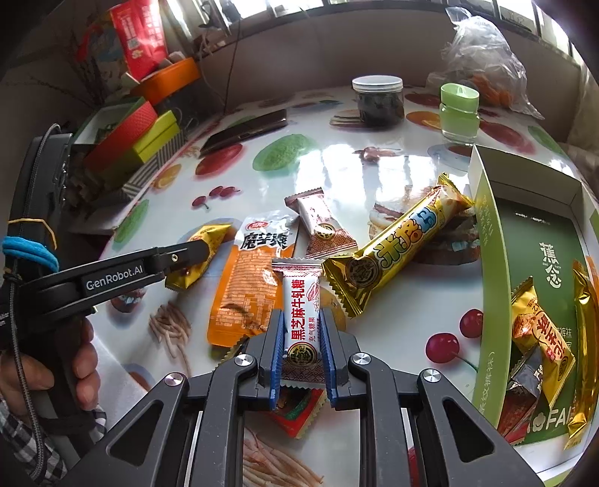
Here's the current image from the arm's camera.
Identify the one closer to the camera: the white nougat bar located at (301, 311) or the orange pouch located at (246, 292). Going with the white nougat bar.
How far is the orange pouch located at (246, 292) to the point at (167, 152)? 475mm
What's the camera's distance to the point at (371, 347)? Its depth is about 118mm.
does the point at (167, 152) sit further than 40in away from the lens no
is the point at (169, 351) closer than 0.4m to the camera yes
